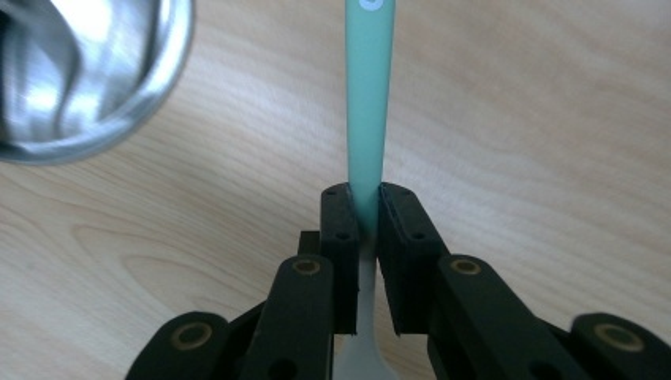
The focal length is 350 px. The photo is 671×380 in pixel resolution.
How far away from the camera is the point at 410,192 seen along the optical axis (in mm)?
98

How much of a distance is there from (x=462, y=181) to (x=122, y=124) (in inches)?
6.49

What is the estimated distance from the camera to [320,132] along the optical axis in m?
0.164

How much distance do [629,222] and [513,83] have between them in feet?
0.276

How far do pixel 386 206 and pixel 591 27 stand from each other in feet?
0.503

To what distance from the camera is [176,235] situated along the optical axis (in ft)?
0.537

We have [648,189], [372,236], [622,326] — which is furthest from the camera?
[648,189]

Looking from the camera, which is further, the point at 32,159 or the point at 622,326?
the point at 32,159

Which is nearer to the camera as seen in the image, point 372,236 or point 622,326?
point 622,326

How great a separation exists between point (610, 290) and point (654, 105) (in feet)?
0.294

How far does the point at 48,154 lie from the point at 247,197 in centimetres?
9.9

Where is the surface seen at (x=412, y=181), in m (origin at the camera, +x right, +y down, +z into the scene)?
(0.036, -0.004, 0.162)

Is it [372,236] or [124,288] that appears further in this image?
[124,288]

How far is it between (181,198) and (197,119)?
0.039m

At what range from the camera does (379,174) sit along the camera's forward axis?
0.317 feet

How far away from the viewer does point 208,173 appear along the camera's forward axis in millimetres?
165

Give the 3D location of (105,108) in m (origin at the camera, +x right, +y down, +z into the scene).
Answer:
(-0.111, -0.039, 0.165)

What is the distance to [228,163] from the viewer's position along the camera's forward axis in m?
0.165

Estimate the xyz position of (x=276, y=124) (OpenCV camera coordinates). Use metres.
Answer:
(-0.028, -0.031, 0.165)

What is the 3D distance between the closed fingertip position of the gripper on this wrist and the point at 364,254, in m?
0.015

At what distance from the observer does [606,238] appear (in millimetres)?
159

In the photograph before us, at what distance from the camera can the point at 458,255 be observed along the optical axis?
0.244 ft

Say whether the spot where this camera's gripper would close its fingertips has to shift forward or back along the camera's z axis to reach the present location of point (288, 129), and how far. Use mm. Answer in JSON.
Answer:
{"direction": "forward", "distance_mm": 52}

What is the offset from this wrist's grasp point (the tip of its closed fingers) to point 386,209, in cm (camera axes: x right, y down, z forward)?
(0.5, -0.1, -2.1)

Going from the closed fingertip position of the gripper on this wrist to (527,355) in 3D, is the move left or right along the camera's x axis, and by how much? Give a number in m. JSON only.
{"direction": "right", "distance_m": 0.018}

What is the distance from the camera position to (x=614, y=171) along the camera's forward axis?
0.525 ft

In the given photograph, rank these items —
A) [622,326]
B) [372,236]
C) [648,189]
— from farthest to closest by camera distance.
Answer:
[648,189]
[372,236]
[622,326]
